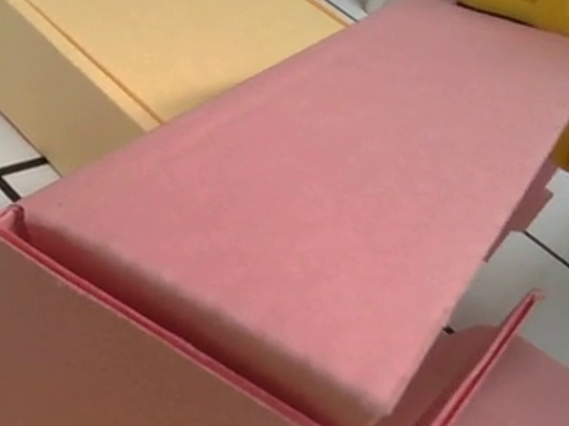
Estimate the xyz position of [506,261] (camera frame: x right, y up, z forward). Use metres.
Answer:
(0.092, -0.021, 0.306)

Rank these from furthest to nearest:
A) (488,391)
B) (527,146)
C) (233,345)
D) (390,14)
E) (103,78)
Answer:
(488,391) > (103,78) > (390,14) > (527,146) > (233,345)

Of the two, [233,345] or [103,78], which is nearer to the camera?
[233,345]

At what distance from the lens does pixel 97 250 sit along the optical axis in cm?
6.2

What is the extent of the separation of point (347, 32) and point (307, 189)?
49 millimetres

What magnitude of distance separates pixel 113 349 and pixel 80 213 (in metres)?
0.013

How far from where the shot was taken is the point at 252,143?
8.2 cm

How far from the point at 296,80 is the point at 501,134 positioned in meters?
0.028

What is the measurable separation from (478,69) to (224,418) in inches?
2.95

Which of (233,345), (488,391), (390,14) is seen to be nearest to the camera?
(233,345)

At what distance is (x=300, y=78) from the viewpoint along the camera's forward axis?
0.099 meters

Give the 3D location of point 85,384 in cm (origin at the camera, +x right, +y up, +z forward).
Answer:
(-2.0, -1.7, 6.7)

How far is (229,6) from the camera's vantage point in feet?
0.932

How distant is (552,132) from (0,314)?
0.244 feet

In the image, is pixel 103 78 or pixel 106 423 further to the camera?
pixel 103 78

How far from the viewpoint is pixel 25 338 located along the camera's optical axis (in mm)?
68

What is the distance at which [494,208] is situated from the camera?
8.1 cm

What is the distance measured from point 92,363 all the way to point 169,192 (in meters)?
0.019

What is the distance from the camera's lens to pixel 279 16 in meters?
0.297

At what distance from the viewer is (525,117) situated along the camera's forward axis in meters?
0.103

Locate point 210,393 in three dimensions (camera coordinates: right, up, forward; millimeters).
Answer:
(-6, -16, 60)

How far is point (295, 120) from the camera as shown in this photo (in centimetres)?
8.9
